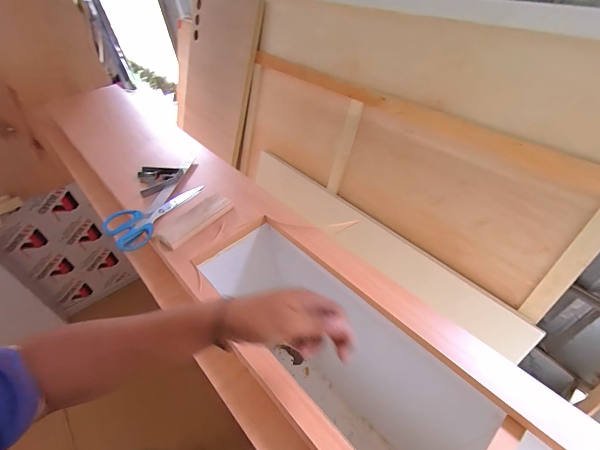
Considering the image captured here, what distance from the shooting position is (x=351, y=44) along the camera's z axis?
1182mm

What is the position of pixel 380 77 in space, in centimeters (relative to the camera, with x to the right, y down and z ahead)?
(31.8, -58.1, 122.7)

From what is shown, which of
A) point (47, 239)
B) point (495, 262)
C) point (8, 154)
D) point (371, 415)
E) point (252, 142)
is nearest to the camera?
point (371, 415)

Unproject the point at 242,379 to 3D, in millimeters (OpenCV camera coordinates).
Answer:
(-84, 225, 454)

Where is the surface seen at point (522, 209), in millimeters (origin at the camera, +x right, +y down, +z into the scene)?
(688, -49, 967)

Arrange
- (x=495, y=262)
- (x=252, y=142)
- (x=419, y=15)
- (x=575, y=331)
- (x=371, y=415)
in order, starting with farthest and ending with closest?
(x=252, y=142) > (x=575, y=331) > (x=495, y=262) > (x=419, y=15) > (x=371, y=415)

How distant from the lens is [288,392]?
1.294 ft

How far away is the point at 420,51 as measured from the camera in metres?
1.047

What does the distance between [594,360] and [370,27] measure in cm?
146.7

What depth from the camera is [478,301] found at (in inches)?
42.83

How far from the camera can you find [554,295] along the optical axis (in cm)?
93.5

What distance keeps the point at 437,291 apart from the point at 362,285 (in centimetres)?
79.6

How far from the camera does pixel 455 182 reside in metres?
1.109

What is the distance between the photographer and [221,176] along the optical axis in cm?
74.3

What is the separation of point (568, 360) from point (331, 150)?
4.390 feet

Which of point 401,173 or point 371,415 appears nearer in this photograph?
point 371,415

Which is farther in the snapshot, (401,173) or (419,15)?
(401,173)

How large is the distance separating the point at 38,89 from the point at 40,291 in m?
1.080

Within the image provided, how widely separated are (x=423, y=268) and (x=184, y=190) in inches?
37.07

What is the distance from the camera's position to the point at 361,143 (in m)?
1.406

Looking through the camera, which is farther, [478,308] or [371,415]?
[478,308]

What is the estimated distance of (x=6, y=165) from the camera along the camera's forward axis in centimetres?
134.3

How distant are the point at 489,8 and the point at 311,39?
2.484ft
